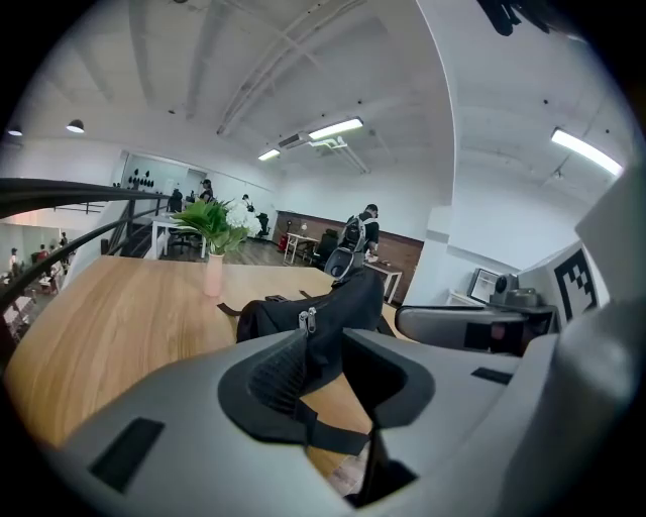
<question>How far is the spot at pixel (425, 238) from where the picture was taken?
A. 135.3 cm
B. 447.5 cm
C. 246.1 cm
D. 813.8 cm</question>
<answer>C</answer>
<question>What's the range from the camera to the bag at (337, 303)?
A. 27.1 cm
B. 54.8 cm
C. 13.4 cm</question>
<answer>A</answer>
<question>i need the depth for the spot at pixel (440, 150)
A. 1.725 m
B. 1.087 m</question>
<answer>B</answer>
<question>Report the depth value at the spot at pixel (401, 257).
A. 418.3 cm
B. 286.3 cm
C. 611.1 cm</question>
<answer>B</answer>
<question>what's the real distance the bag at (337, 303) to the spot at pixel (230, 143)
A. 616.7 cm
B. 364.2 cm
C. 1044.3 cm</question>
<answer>A</answer>
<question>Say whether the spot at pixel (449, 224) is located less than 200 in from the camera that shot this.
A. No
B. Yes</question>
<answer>B</answer>
